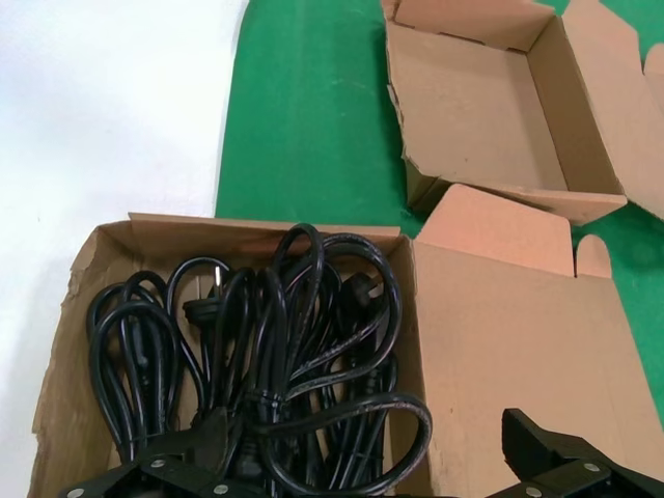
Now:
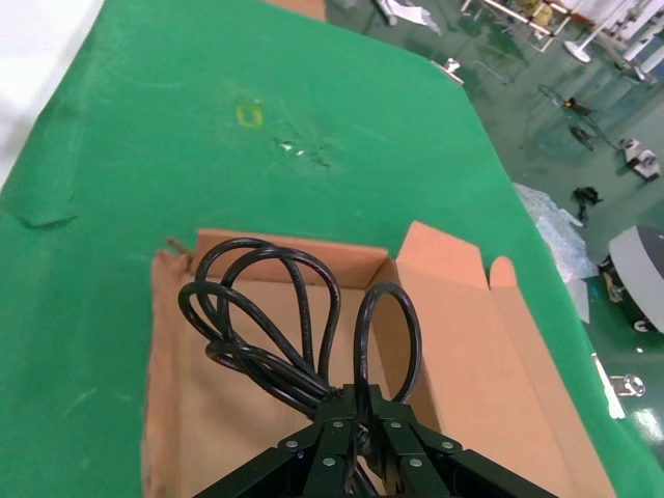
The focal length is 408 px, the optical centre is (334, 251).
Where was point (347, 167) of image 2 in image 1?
out of view
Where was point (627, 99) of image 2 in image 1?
out of view
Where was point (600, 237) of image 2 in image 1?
out of view
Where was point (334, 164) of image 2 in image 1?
out of view
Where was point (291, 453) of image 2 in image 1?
on the gripper
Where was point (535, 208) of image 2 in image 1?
out of view
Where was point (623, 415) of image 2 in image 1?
out of view
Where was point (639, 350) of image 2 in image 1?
out of view
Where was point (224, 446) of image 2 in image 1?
[427, 124]
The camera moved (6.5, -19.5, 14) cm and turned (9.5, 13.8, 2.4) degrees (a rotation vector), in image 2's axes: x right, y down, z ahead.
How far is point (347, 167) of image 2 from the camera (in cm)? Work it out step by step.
In image 1: out of view, so can't triangulate
Estimated depth ≈ 51.7 cm
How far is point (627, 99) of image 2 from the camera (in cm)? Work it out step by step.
In image 1: out of view, so can't triangulate
Estimated depth ≈ 416.2 cm
